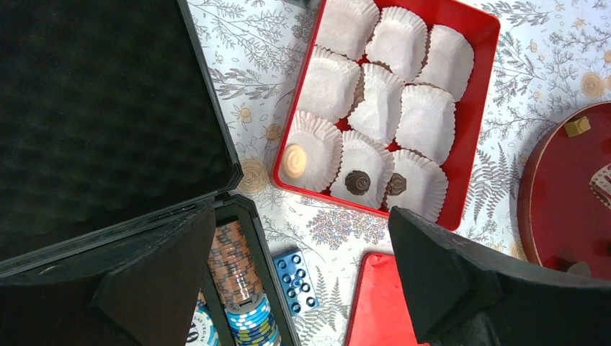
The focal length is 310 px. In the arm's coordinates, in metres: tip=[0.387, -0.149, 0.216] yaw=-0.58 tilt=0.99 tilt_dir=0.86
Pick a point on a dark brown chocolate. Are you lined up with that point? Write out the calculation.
Dark brown chocolate: at (357, 180)
Where the gripper would land if it went straight down: (270, 211)
Error right in the image ≈ 0.095 m
Error up in the image ≈ 0.034 m
Image right, in the arm's axes = (cos(yaw), sin(yaw)) = (cos(-0.58), sin(-0.58)) = (0.836, -0.548)
Image up, in the arm's axes = (-sin(yaw), cos(yaw)) = (0.548, 0.836)
Move = error right × image right + error up × image up = 0.095 × (0.836, -0.548) + 0.034 × (0.548, 0.836) = (0.098, -0.024) m
New position = tip + move = (0.387, -0.149) + (0.098, -0.024) = (0.485, -0.173) m
Distance to move = √(0.098² + (-0.024)²) = 0.101 m
Lined up (within 0.02 m)? 0.101 ≥ 0.02, so no
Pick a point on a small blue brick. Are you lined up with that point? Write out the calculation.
Small blue brick: at (289, 262)
Where the gripper would land if it went straight down: (270, 211)
Error right in the image ≈ 0.020 m
Error up in the image ≈ -0.055 m
Image right, in the arm's axes = (cos(yaw), sin(yaw)) = (cos(-0.58), sin(-0.58)) = (0.836, -0.548)
Image up, in the arm's axes = (-sin(yaw), cos(yaw)) = (0.548, 0.836)
Move = error right × image right + error up × image up = 0.020 × (0.836, -0.548) + (-0.055) × (0.548, 0.836) = (-0.013, -0.057) m
New position = tip + move = (0.387, -0.149) + (-0.013, -0.057) = (0.374, -0.206) m
Distance to move = √((-0.013)² + (-0.057)²) = 0.058 m
Lined up (within 0.02 m)? 0.058 ≥ 0.02, so no
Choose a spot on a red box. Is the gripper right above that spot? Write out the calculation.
Red box: at (472, 21)
Where the gripper would land if it went straight down: (270, 211)
Error right in the image ≈ 0.226 m
Error up in the image ≈ 0.220 m
Image right, in the arm's axes = (cos(yaw), sin(yaw)) = (cos(-0.58), sin(-0.58)) = (0.836, -0.548)
Image up, in the arm's axes = (-sin(yaw), cos(yaw)) = (0.548, 0.836)
Move = error right × image right + error up × image up = 0.226 × (0.836, -0.548) + 0.220 × (0.548, 0.836) = (0.309, 0.060) m
New position = tip + move = (0.387, -0.149) + (0.309, 0.060) = (0.696, -0.089) m
Distance to move = √(0.309² + 0.060²) = 0.315 m
Lined up (within 0.02 m)? 0.315 ≥ 0.02, so no
